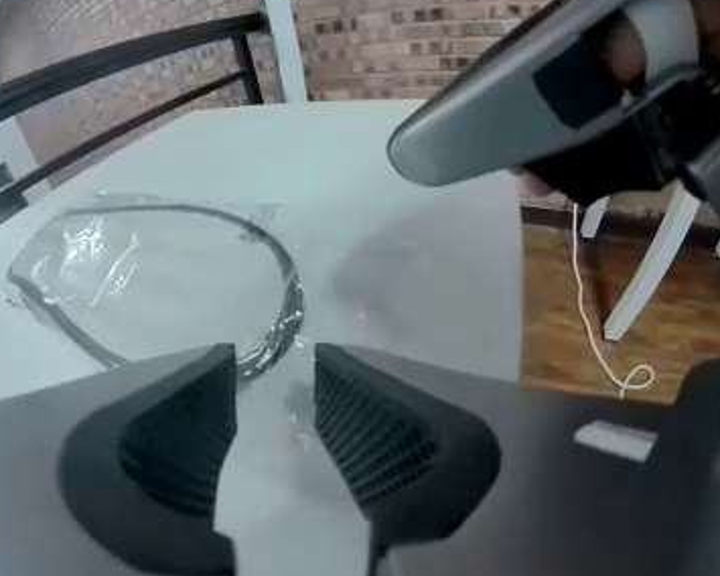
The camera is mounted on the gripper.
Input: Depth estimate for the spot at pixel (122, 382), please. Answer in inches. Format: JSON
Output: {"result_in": 2.4}
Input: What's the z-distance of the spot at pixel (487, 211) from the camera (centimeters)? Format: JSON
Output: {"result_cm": 21.9}
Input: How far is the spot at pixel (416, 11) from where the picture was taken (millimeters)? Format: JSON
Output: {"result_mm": 842}
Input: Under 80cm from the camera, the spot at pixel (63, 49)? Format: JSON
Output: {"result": false}
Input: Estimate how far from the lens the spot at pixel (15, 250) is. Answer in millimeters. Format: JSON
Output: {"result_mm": 216}
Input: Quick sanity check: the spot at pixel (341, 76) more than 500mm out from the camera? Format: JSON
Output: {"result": true}
